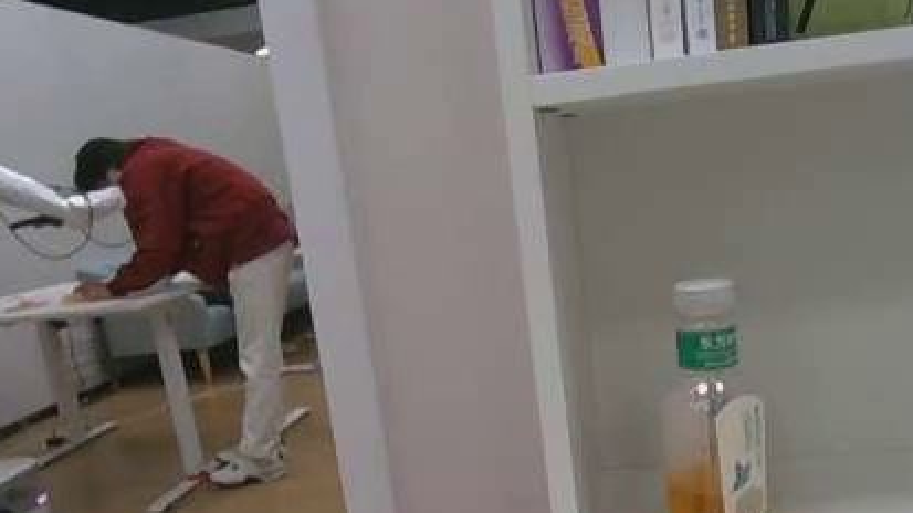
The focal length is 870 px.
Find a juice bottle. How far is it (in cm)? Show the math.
Position in the image: (717, 434)
Opposite edges: (664, 428), (763, 426)
Apparent size = √((763 - 664)² + (428 - 426)²) = 99 px
Actual size ≈ 6.6 cm
Distance from the camera = focal length × actual size / apparent size = 870 × 6.6 / 99 = 58.0 cm
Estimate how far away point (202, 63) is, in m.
6.169
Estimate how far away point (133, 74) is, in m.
5.417
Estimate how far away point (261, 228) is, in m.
2.867
